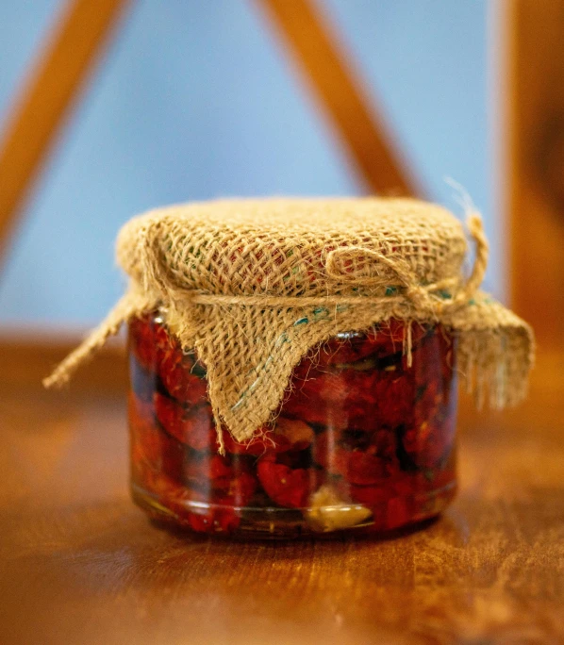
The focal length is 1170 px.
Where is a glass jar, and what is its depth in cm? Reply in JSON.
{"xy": [313, 445], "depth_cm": 30.2}
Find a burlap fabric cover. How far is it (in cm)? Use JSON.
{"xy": [309, 292], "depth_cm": 29.7}
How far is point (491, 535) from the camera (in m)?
0.326
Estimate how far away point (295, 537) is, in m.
0.314
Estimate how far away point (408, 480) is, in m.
0.314
